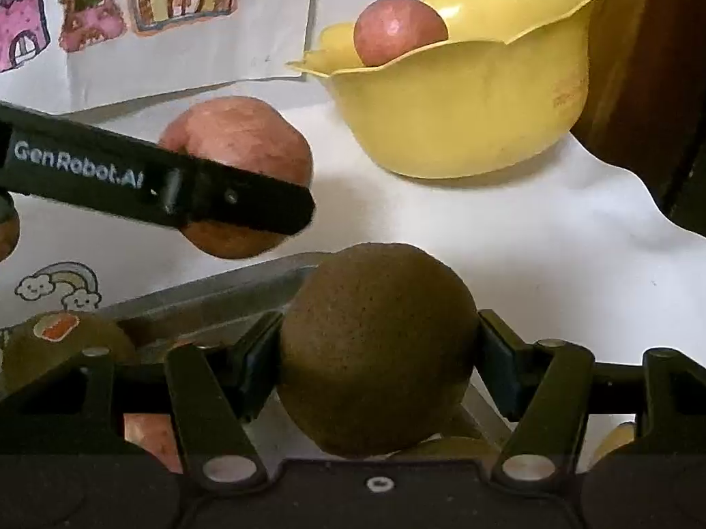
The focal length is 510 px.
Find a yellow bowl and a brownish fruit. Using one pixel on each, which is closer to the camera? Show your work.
Yellow bowl: at (475, 103), depth ≈ 26.3 cm
Brownish fruit: at (380, 330), depth ≈ 11.1 cm
Compare the depths: 11.1 < 26.3
Closer to the camera: brownish fruit
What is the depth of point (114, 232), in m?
0.280
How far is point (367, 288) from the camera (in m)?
0.117
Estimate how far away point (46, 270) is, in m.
0.247
